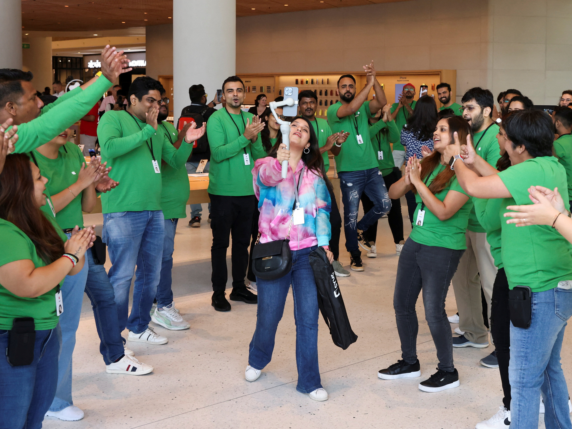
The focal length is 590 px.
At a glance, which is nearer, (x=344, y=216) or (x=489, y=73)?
(x=344, y=216)

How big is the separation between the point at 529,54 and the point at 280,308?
10.8m

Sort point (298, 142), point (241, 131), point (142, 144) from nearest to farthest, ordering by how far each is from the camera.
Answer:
point (298, 142) < point (142, 144) < point (241, 131)

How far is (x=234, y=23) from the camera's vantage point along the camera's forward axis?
7263 mm

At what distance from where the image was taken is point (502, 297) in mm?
2680

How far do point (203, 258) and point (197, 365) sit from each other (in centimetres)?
264

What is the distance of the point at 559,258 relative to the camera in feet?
7.54

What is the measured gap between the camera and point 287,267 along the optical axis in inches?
117

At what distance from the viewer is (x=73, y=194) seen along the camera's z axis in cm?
273

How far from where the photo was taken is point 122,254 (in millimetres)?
3533

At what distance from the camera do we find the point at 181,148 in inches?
156

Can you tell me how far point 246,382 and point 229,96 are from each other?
7.27ft

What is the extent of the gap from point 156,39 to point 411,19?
25.0 ft

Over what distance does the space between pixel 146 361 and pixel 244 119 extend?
202 cm

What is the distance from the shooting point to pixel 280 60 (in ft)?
48.1

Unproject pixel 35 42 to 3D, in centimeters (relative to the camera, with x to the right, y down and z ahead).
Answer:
(-969, -665, 2249)

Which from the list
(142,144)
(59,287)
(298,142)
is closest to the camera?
(59,287)

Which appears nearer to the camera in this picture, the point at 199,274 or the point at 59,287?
the point at 59,287

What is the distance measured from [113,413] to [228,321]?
1.48m

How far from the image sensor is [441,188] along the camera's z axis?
10.2 feet

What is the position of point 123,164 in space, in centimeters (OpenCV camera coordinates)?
(-98, -30, 354)

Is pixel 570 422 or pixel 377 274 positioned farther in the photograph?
pixel 377 274

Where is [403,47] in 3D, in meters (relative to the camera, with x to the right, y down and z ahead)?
(2.56, -3.62, 12.83)
